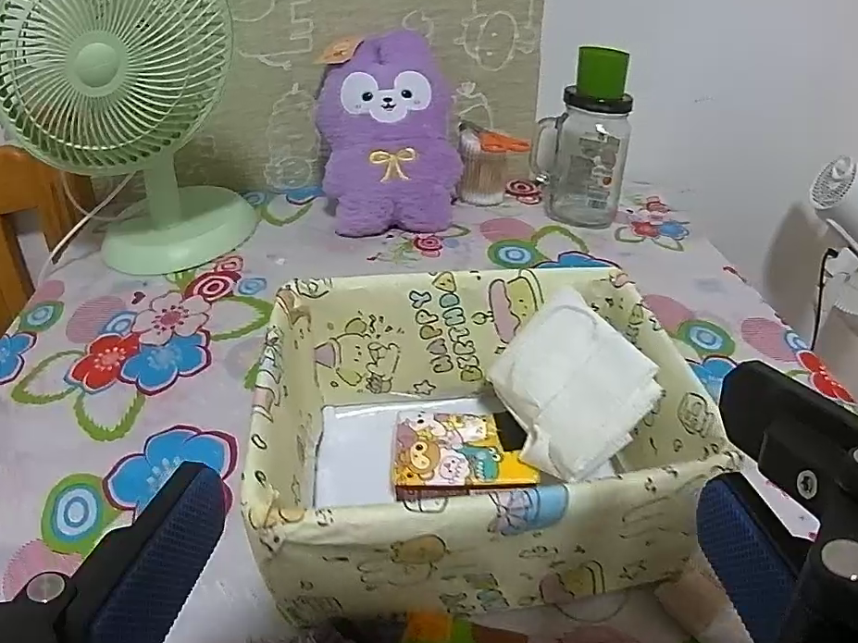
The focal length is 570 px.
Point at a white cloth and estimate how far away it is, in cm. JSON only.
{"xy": [578, 387], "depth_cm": 27.0}
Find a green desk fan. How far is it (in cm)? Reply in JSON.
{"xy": [109, 31], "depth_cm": 32.4}
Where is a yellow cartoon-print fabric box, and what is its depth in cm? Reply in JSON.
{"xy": [407, 337], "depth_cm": 31.5}
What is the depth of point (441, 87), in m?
0.555
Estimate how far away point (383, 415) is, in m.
0.333
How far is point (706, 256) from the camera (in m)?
0.550
